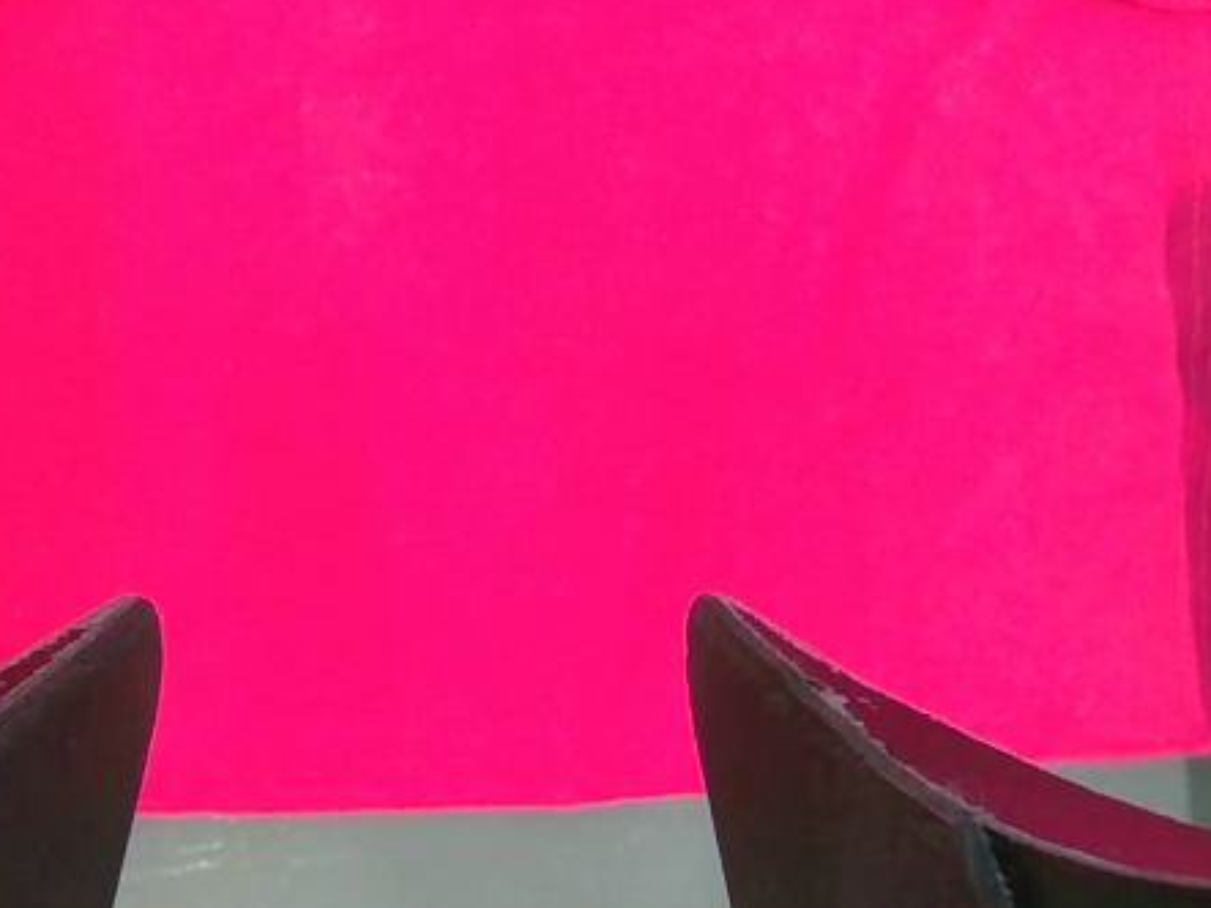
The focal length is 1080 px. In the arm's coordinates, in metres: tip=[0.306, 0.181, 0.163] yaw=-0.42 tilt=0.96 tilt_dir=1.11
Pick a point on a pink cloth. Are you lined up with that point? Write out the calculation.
Pink cloth: pixel (422, 247)
Where the gripper would land if lowered vertically: (390, 594)
Error right in the image: about 0.007 m
Error up in the image: about 0.096 m
Image right, in the arm's axes = (cos(yaw), sin(yaw)) = (cos(-0.42), sin(-0.42)) = (0.913, -0.408)
Image up, in the arm's axes = (-sin(yaw), cos(yaw)) = (0.408, 0.913)
Move = error right * image right + error up * image up = 0.007 * (0.913, -0.408) + 0.096 * (0.408, 0.913) = (0.046, 0.085) m
New position = tip + move = (0.306, 0.181) + (0.046, 0.085) = (0.352, 0.266) m
Length of the move = sqrt(0.046^2 + 0.085^2) = 0.097 m
Lined up (within 0.02 m)? 0.097 >= 0.02, so no
